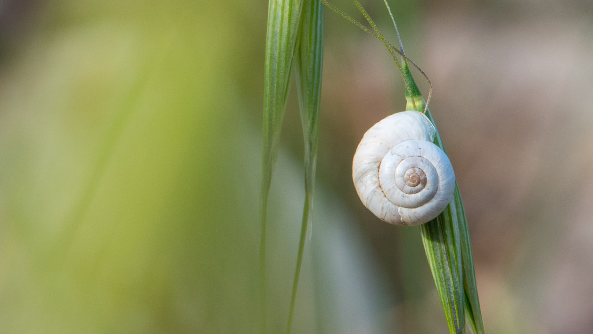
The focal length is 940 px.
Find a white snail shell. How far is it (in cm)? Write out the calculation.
Location: (403, 170)
Edges: (389, 116), (417, 223)
Span in the image = √((417 - 389)² + (223 - 116)²) = 111 px
Physical span ≈ 1.1 cm
Depth = focal length · physical span / span in the image = 940 · 1.1 / 111 = 9.3 cm
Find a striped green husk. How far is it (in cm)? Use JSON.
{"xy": [464, 312], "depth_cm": 9.4}
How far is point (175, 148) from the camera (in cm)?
12.1
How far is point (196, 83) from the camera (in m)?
0.121
